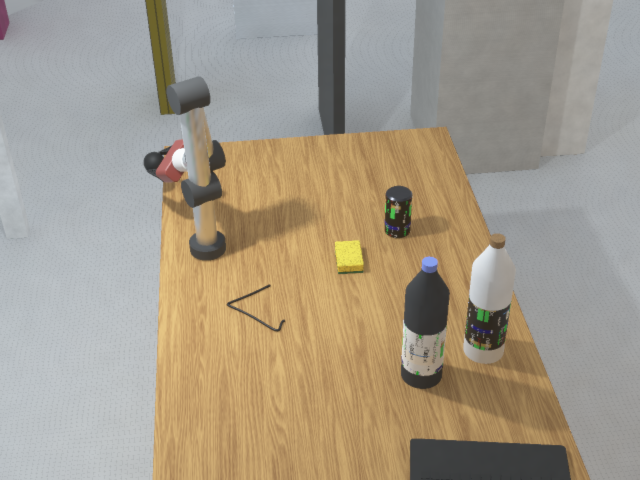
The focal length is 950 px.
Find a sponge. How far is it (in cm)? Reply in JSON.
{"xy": [349, 257], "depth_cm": 230.5}
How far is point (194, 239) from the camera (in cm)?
235.6
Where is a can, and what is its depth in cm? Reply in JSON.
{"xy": [398, 211], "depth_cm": 234.8}
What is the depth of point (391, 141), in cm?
276.3
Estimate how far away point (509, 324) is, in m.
2.15
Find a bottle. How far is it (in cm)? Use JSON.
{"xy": [489, 303], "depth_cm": 195.1}
